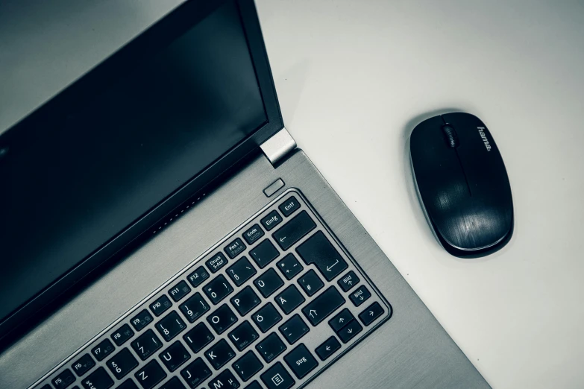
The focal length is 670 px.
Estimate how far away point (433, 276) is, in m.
0.455
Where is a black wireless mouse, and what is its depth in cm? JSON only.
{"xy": [462, 184], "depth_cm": 45.0}
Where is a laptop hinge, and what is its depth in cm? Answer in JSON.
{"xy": [278, 146], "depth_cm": 45.5}
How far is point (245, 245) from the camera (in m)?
0.440
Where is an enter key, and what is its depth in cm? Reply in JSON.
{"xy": [322, 255], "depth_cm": 43.7}
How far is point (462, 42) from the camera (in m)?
0.495
